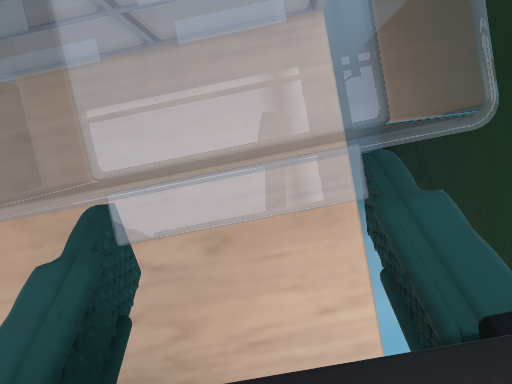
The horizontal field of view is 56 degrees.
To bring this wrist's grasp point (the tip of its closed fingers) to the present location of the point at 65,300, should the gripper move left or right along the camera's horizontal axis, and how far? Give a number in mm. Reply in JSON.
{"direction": "left", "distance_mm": 39}

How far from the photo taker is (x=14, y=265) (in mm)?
407

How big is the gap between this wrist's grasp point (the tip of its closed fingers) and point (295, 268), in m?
0.254

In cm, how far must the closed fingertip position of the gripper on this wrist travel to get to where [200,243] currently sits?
25.2

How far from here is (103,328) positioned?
12.2 cm

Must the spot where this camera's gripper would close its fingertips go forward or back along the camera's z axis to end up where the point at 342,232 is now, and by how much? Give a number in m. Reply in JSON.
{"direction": "forward", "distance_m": 0.241}

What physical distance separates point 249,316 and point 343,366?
13.80 inches

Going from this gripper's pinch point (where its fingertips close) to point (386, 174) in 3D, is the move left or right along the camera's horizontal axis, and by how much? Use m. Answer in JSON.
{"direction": "right", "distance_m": 0.039}

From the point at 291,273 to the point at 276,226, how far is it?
0.041 meters

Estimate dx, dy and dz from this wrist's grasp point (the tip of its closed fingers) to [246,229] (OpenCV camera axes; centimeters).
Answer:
(-0.4, 2.3, 24.3)

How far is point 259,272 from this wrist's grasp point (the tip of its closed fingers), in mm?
254

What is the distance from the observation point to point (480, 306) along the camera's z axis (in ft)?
0.266

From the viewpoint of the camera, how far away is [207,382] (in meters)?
0.413

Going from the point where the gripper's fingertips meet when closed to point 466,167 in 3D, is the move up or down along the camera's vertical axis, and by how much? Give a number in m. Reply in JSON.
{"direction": "up", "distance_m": 0.037}

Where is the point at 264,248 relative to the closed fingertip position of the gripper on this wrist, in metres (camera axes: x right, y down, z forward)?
(0.011, 0.039, 0.245)

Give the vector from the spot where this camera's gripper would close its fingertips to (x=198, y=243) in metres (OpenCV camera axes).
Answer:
(-0.044, 0.035, 0.246)

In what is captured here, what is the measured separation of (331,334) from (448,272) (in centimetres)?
33.2

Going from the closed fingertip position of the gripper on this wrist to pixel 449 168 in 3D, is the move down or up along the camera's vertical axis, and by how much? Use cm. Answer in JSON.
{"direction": "up", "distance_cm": 3.8}

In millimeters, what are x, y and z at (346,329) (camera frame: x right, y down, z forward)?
(76, 115, 403)

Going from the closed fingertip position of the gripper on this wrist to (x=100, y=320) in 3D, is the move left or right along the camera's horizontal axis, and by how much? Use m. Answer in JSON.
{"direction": "left", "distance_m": 0.036}
